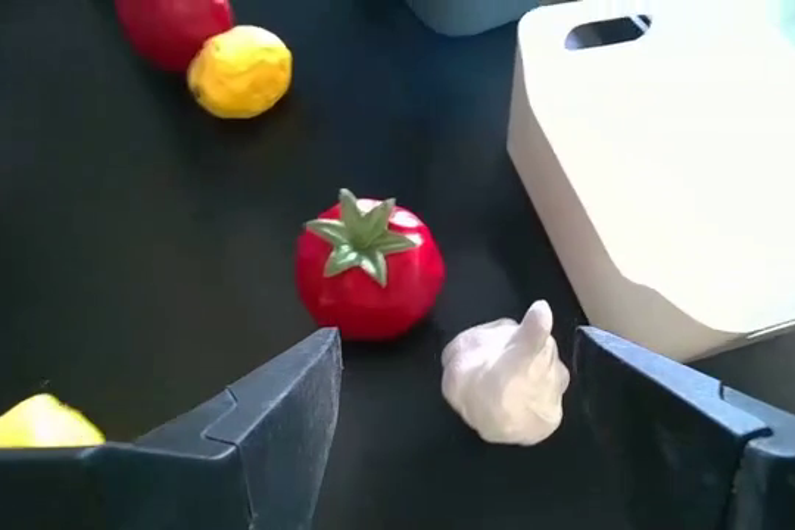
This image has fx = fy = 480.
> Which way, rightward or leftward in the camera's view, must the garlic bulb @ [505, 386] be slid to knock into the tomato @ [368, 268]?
Leftward.
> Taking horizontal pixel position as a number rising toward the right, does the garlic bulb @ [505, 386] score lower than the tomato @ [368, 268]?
No.
